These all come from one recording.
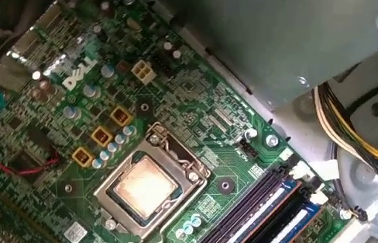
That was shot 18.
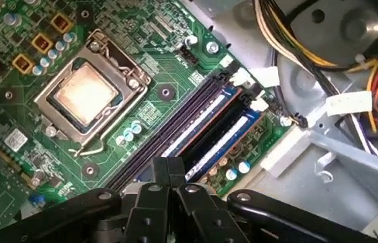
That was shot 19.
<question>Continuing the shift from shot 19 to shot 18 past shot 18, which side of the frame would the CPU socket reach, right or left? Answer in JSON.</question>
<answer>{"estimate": "right"}</answer>
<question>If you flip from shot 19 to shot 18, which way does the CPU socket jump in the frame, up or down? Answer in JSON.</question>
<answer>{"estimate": "down"}</answer>
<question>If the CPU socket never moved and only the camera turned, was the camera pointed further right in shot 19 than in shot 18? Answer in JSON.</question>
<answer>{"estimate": "yes"}</answer>
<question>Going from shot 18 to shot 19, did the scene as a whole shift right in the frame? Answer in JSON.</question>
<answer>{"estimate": "no"}</answer>
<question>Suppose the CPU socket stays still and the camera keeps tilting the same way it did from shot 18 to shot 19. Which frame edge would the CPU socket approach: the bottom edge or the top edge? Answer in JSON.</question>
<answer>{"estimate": "the top edge"}</answer>
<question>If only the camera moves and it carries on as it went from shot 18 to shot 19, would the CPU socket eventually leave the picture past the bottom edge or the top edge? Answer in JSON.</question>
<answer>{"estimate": "the top edge"}</answer>
